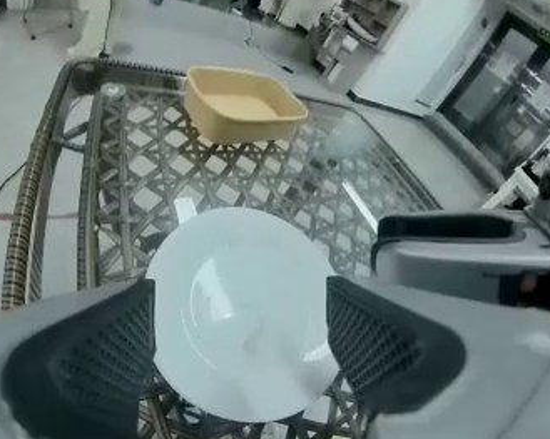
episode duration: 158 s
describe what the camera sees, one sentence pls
Two dark ridged gripper fingers are on either side of a round white plate over a glass-topped table with a woven lattice pattern, with a tan open container further back in a lab-like room.

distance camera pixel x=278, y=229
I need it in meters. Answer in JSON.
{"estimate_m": 0.23}

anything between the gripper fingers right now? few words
Yes, a white plate

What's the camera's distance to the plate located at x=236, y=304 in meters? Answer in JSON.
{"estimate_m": 0.20}

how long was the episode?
158 s

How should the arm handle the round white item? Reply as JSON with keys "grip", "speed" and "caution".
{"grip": "hold by the rim with light, even force", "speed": "slow", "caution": "keep it level and set it down gently, since it may be breakable"}

